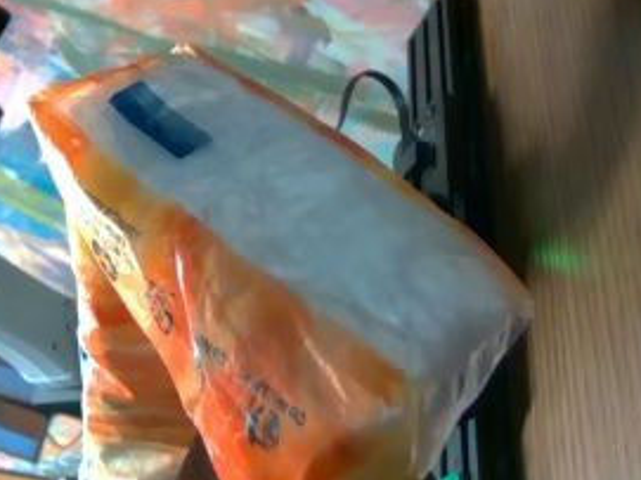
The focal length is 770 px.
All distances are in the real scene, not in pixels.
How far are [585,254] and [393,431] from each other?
0.293 metres

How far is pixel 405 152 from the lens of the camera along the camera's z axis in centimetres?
50.9

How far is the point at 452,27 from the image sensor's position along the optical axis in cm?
51.3

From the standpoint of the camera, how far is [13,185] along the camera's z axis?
1454mm

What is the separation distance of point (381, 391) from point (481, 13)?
47.9 centimetres

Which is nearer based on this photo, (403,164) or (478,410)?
(478,410)

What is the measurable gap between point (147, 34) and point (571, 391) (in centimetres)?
92.1

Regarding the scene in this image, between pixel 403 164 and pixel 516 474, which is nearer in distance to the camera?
pixel 516 474

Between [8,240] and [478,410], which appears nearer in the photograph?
[478,410]

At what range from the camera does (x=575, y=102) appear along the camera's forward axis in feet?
1.224

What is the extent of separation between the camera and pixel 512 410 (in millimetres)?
364

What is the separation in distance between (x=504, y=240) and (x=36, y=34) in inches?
36.48

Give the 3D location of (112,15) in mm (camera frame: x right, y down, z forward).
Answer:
(-299, -322, 1067)

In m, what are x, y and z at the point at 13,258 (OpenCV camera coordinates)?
(-0.688, 0.042, 1.688)

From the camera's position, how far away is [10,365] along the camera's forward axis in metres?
0.545

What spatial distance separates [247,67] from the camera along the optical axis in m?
1.137

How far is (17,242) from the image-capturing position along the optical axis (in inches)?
64.09

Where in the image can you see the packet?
[268,296]
